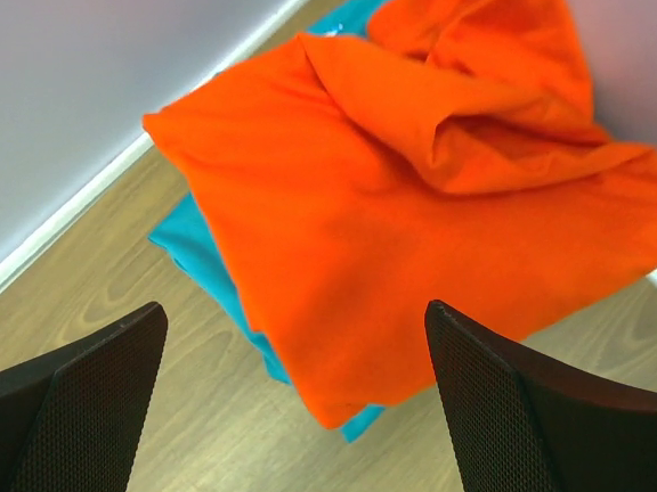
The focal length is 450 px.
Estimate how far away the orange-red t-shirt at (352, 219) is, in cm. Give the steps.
Actual size ≈ 23.9 cm
Endpoints: (215, 298), (591, 83)
Size in pixels = √((591 − 215)² + (298 − 83)²) = 433 px
Distance = focal length × actual size / size in pixels = 450 × 23.9 / 433 = 24.8 cm
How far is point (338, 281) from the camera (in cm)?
23.4
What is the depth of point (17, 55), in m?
0.221
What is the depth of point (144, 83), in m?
0.293
